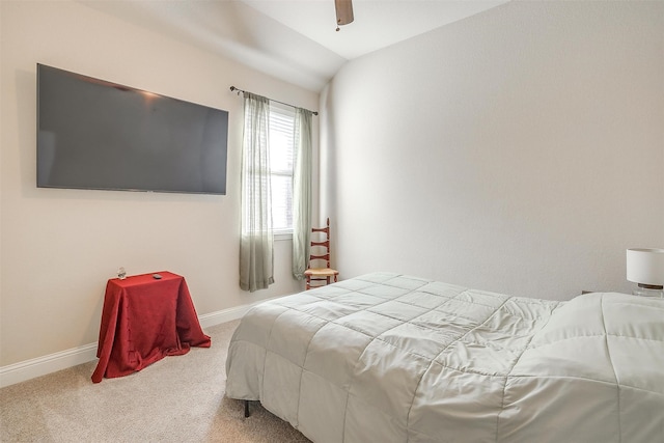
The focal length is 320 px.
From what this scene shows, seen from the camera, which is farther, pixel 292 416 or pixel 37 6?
pixel 37 6

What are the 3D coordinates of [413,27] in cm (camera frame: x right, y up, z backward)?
(80, 191, -317)

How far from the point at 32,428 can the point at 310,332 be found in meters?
1.61

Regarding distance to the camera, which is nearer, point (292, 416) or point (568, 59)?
point (292, 416)

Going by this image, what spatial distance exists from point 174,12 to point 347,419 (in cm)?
318

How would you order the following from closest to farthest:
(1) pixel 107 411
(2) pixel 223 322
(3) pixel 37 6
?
(1) pixel 107 411
(3) pixel 37 6
(2) pixel 223 322

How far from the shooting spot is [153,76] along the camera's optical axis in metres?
2.78

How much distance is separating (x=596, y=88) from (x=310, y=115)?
9.28 ft

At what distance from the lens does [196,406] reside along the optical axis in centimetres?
193

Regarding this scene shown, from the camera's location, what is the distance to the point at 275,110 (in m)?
3.76

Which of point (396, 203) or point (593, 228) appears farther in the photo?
point (396, 203)

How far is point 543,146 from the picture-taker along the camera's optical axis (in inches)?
103

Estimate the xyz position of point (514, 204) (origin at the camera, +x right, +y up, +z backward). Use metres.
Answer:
(1.56, 0.14, -2.76)

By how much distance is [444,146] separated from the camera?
10.4ft

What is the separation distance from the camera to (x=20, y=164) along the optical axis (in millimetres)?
2164

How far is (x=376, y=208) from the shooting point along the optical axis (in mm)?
3717

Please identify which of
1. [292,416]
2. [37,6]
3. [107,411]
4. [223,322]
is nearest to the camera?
[292,416]

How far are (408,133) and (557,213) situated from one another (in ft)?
5.15

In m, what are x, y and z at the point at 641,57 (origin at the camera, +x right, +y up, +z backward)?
(2.14, 1.13, -2.23)

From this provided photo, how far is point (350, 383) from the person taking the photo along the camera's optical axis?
1.28 m

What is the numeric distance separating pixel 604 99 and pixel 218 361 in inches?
138

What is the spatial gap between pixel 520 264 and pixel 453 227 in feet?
2.10

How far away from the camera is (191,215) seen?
309 centimetres
